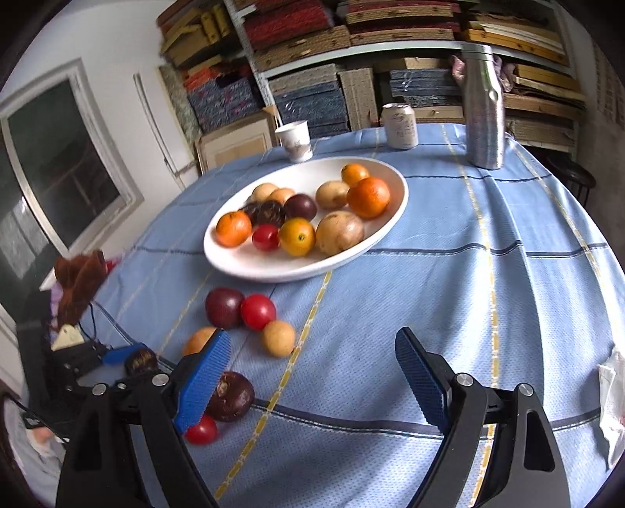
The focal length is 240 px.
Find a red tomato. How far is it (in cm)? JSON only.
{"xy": [257, 307], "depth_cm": 19.2}
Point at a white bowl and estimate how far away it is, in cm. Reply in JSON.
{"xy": [244, 262], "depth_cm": 26.5}
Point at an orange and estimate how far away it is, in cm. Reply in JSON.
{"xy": [370, 196], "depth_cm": 23.6}
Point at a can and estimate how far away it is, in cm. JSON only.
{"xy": [398, 120], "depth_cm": 36.9}
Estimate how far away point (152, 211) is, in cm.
123.2
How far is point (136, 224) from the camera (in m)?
1.134
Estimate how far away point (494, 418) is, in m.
0.054
